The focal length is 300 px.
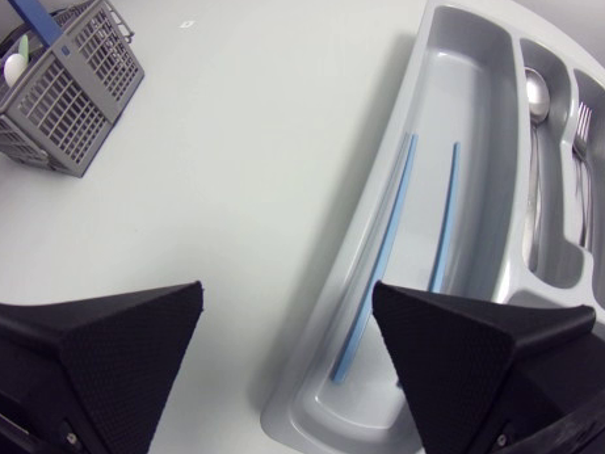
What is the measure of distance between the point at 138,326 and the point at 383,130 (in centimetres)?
20.8

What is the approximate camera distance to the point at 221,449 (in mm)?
146

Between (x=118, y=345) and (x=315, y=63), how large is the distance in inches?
10.64

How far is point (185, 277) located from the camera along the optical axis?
189mm

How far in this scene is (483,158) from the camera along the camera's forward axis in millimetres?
195

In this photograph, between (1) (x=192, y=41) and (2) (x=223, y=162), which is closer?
(2) (x=223, y=162)

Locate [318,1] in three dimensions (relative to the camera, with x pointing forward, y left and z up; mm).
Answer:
(296, -23, 281)

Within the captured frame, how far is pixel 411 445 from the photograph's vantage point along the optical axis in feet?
0.38

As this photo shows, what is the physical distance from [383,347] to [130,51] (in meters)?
0.35

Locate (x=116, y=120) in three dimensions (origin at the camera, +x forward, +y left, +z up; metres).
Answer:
(0.255, 0.196, 0.111)

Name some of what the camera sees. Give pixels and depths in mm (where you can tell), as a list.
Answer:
- spoon [536, 97]: 192 mm
- organizer [408, 150]
- basket [55, 89]: 167 mm
- fork [582, 138]

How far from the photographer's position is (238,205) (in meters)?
0.20

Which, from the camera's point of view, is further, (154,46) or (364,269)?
(154,46)

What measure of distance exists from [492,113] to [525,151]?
0.08m

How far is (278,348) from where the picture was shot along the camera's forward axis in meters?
0.17

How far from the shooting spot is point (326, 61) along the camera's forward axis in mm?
250

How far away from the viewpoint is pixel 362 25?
0.883 ft

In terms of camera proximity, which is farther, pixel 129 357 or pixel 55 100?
pixel 55 100
